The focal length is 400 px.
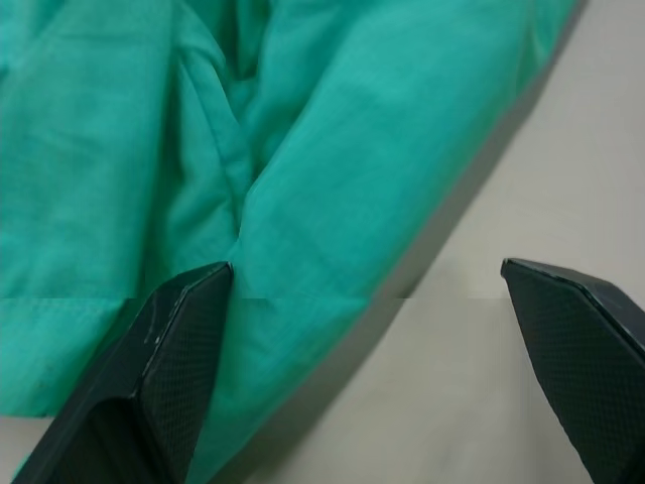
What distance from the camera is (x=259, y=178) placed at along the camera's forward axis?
10.0 cm

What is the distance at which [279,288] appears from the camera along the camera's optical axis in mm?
93

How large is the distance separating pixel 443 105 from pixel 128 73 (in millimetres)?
79

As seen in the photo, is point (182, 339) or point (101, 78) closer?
point (182, 339)

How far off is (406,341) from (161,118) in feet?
0.309

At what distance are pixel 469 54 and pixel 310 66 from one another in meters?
0.042

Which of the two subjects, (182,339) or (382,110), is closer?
(182,339)

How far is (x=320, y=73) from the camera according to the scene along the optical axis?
111mm

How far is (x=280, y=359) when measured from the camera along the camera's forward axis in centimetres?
9.1

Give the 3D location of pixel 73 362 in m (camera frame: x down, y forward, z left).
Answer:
(0.027, 0.086, 0.055)

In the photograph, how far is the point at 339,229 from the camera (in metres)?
0.094

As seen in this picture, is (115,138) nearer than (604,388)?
No

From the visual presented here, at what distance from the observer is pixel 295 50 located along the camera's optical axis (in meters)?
0.111

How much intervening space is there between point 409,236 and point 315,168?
2.9 centimetres

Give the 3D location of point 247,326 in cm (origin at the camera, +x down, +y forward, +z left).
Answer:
(2.0, 9.2, 1.7)

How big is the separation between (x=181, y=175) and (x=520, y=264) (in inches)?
3.50

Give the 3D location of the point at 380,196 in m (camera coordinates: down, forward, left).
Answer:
(-0.011, 0.095, -0.014)

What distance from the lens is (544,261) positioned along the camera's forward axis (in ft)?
0.395

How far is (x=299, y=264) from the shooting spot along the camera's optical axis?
94mm

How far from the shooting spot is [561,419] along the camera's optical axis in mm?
80

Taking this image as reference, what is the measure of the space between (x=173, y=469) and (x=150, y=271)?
52 mm
